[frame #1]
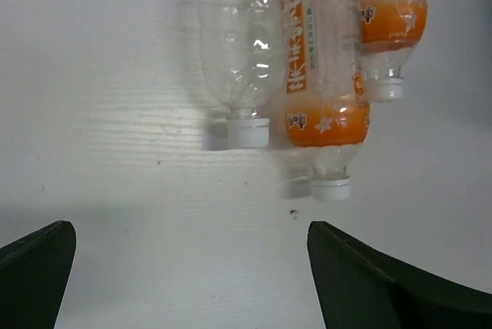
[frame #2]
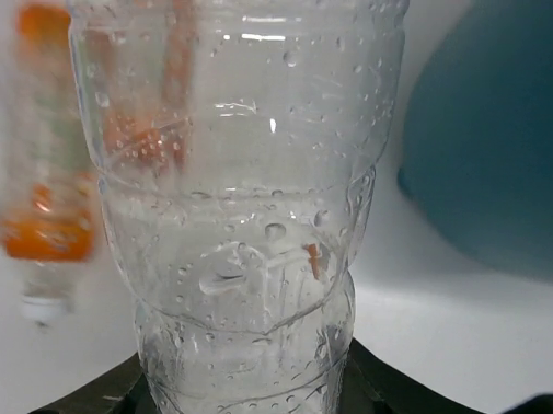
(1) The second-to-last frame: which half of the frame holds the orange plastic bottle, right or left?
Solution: right
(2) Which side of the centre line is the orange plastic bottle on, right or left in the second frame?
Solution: left
